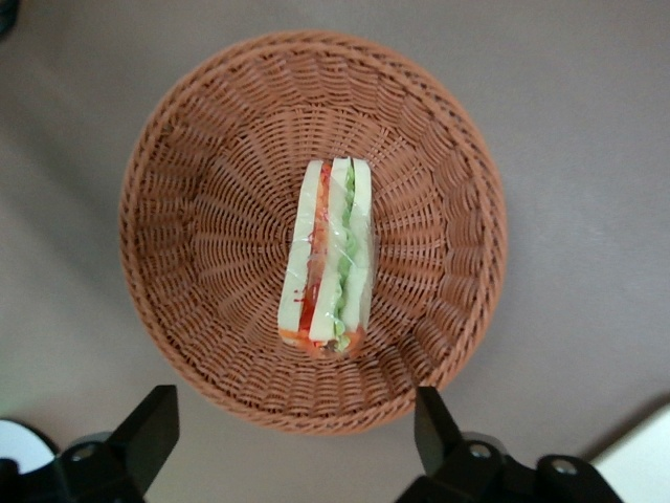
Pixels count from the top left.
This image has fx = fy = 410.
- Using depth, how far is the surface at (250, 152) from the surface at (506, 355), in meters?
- 0.266 meters
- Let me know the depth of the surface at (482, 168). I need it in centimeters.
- 26.1 centimeters
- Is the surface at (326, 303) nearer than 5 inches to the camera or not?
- Nope
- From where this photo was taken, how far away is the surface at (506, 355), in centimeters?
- 32.6 centimeters
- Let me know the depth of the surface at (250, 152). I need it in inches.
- 13.2 inches
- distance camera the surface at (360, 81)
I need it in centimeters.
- 28.4 centimeters
